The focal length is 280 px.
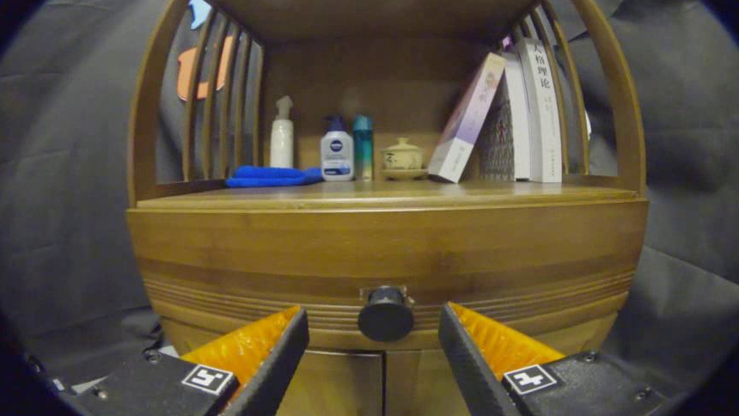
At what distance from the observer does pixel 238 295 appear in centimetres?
20.9

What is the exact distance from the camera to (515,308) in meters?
0.193

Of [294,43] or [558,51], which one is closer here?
[558,51]

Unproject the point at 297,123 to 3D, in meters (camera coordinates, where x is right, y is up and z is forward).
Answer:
(-0.149, 0.199, 0.534)

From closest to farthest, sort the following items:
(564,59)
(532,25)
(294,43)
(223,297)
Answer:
1. (223,297)
2. (564,59)
3. (532,25)
4. (294,43)

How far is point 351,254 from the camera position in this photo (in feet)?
0.647

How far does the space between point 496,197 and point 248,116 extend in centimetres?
49.3

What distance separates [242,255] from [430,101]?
1.571ft

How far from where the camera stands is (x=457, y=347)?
110 mm

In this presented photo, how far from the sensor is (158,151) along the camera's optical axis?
2.710 ft

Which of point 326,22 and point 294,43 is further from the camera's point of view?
point 294,43

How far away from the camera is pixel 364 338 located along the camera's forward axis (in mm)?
202

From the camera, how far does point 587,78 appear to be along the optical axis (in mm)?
602

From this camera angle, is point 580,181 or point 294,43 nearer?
point 580,181

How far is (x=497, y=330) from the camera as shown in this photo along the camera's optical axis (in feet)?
0.353

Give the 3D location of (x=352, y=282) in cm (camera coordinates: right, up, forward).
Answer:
(-1.3, -6.4, 20.0)

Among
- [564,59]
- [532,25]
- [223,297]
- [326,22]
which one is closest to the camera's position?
[223,297]

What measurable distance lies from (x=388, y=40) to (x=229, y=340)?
0.637 m

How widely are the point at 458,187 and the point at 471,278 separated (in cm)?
13.2

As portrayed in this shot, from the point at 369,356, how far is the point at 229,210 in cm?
18.2

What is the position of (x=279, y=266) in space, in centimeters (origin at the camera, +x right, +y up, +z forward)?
(-7.0, -5.2, 20.2)

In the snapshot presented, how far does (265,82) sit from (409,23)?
1.117 feet

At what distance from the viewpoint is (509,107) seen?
35.8cm
